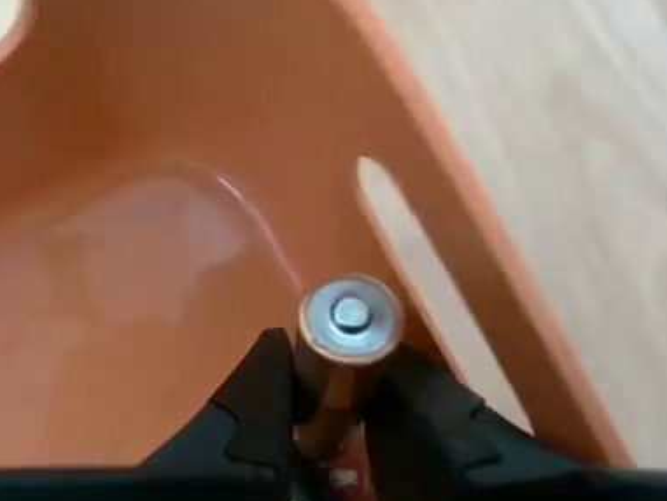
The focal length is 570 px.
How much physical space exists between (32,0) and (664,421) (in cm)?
17.2

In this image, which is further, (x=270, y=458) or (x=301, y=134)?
(x=301, y=134)

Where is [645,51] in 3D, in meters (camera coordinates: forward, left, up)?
(0.166, -0.086, 0.055)

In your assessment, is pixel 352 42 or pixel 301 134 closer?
pixel 352 42

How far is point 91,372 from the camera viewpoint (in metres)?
0.141

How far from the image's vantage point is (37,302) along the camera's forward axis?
0.473ft

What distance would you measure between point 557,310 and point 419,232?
0.129 ft

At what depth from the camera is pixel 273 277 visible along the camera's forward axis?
0.146 meters

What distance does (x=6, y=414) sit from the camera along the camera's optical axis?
13.8 cm

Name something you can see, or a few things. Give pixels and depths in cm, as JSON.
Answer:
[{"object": "battery", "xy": [342, 324], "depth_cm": 7.6}]

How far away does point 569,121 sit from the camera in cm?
16.1

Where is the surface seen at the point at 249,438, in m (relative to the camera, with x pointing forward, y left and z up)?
(0.064, 0.010, -0.022)

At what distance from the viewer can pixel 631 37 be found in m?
0.167

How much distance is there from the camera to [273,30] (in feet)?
0.357

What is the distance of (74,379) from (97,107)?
0.228 ft

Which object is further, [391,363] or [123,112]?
[123,112]

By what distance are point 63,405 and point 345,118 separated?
10.1 cm

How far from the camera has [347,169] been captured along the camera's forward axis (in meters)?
0.120
